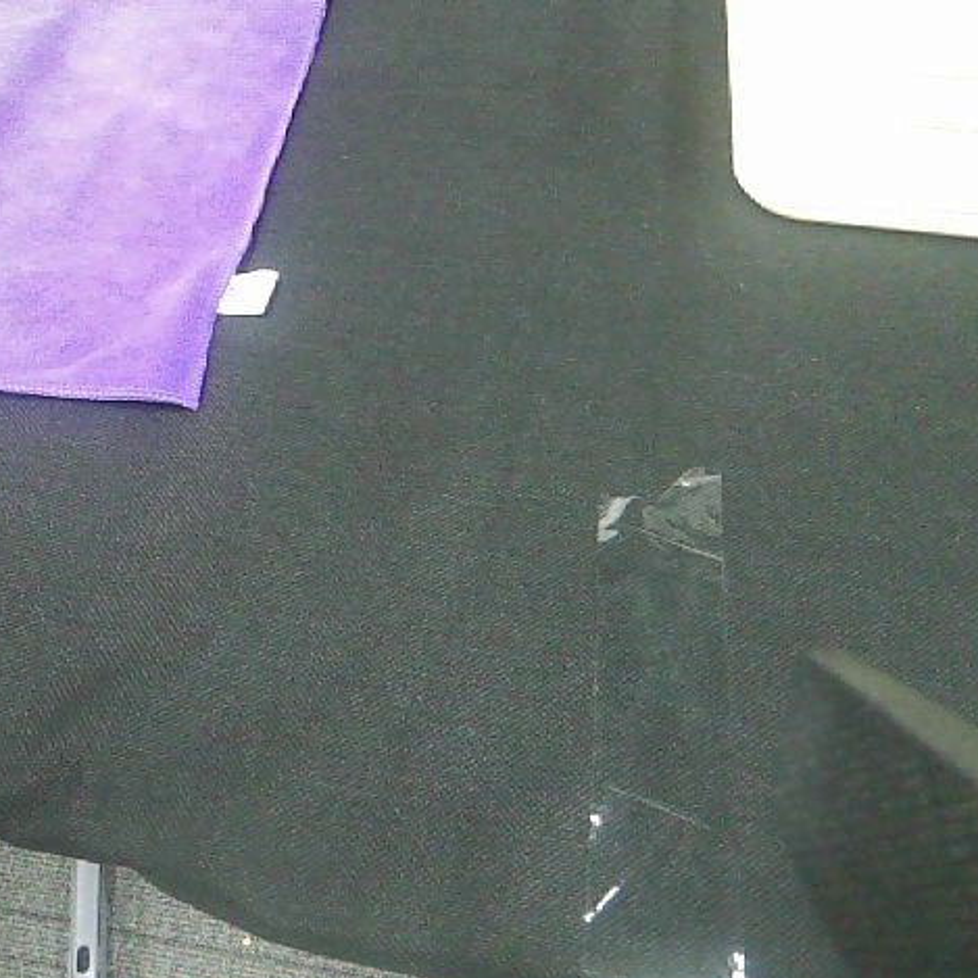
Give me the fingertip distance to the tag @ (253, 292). Approximately 34.5 centimetres.
